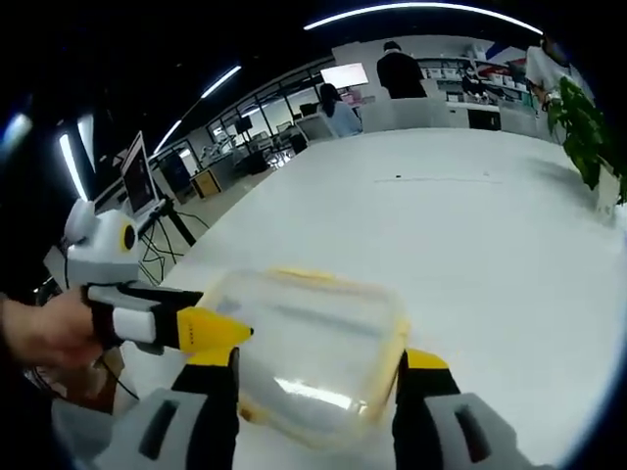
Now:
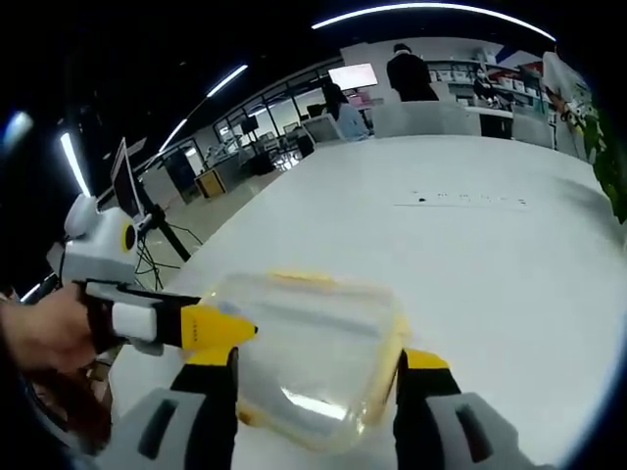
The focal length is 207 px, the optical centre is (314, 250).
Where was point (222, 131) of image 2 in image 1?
[216, 132]
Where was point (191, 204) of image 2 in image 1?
[186, 204]
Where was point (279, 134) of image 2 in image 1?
[273, 133]
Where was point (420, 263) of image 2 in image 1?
[397, 214]
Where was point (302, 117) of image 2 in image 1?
[295, 117]
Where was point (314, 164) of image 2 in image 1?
[308, 160]
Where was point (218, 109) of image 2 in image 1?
[213, 109]
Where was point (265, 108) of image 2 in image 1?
[259, 108]
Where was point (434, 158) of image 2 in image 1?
[415, 146]
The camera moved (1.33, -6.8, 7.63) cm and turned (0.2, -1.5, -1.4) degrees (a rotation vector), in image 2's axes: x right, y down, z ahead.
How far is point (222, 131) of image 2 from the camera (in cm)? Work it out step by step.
In image 1: (216, 132)
Lens distortion: too large to triangulate
Depth ≈ 494.7 cm
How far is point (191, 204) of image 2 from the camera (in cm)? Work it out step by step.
In image 1: (186, 204)
Lens distortion: too large to triangulate
Depth ≈ 509.8 cm
